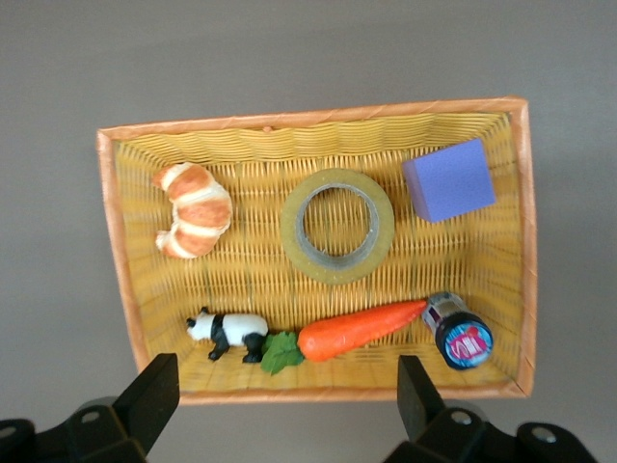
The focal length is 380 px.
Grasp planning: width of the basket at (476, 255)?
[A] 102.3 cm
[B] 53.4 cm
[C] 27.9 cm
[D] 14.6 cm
C
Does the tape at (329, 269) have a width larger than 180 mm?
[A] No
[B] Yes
A
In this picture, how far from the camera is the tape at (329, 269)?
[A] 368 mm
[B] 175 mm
A
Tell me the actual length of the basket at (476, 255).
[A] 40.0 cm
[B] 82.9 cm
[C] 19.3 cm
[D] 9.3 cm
A
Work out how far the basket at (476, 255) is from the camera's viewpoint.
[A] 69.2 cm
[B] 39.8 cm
B
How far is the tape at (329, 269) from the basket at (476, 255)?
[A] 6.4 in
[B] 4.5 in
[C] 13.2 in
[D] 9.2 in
A
